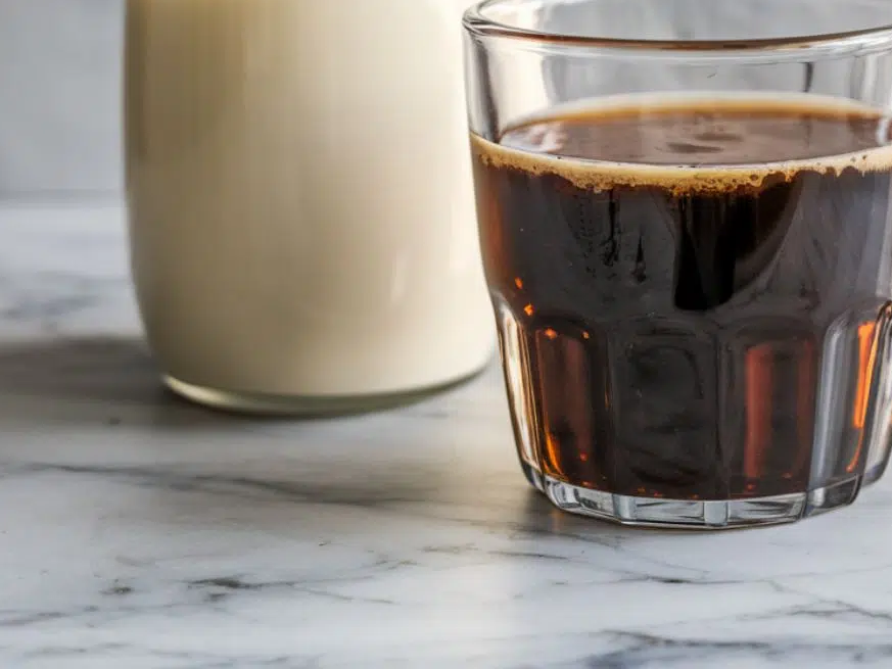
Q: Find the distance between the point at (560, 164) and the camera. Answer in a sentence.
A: The z-distance from the camera to the point at (560, 164) is 525 millimeters.
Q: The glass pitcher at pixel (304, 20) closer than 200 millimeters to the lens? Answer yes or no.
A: no
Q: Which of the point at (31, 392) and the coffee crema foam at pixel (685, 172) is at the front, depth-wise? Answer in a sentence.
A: Of the point at (31, 392) and the coffee crema foam at pixel (685, 172), the lower depth value goes to the coffee crema foam at pixel (685, 172).
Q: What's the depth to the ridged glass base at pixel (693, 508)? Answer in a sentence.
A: Along the camera's viewing axis, the ridged glass base at pixel (693, 508) is 532 millimeters out.
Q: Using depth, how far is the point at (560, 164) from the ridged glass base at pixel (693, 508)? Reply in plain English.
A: Straight-line distance, the point at (560, 164) to the ridged glass base at pixel (693, 508): 70 millimeters.
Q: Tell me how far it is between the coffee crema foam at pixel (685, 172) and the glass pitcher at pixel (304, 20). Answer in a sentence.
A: The vector from the coffee crema foam at pixel (685, 172) to the glass pitcher at pixel (304, 20) has a length of 105 millimeters.
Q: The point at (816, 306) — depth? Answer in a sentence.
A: From the viewpoint of this photo, the point at (816, 306) is 526 millimeters away.
